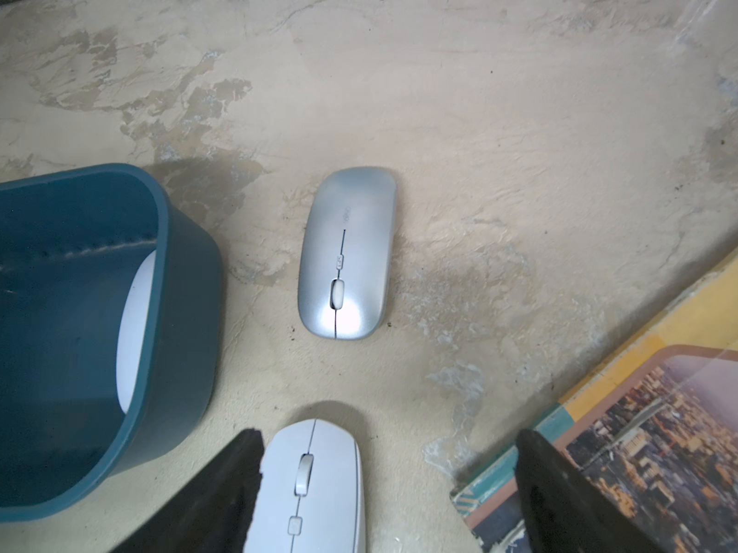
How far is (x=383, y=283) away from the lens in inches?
7.29

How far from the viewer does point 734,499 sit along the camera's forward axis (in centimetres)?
12.7

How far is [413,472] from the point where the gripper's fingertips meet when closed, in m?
0.093

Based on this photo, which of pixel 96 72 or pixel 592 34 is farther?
pixel 96 72

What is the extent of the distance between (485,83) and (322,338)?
0.696 feet

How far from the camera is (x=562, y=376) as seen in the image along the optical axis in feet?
0.548

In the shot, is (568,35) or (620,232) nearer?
(620,232)

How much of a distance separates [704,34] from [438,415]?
1.009ft

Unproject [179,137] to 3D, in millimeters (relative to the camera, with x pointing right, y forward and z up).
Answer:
(-164, 281, 113)

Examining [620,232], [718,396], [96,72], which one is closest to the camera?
[718,396]

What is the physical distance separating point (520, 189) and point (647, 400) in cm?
13.0

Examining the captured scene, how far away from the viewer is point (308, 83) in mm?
268

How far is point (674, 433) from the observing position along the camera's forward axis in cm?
13.8

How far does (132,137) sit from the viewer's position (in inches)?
11.56

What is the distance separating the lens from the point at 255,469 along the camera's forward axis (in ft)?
0.316

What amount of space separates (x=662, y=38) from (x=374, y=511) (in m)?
0.351

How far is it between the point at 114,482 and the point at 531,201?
31.4 cm

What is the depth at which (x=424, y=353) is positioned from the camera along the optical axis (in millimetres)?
187

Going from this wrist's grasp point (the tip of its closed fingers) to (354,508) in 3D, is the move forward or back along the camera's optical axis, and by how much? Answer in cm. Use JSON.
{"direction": "forward", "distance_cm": 5.8}

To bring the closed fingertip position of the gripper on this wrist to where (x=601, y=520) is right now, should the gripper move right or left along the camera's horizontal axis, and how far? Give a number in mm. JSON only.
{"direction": "right", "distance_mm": 39}

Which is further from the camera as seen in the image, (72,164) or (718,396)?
(72,164)

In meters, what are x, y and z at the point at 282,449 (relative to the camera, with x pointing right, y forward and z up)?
(-0.046, 0.172, -0.087)

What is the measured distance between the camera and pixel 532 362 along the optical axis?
0.172m

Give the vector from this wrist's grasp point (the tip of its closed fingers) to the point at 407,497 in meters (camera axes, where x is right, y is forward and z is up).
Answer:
(0.014, 0.073, -0.062)

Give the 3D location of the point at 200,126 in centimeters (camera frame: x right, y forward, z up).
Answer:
(-14.5, 27.9, 12.1)

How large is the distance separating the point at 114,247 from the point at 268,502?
0.707 feet

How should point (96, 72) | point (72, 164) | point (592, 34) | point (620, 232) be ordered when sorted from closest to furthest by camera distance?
point (620, 232), point (592, 34), point (72, 164), point (96, 72)
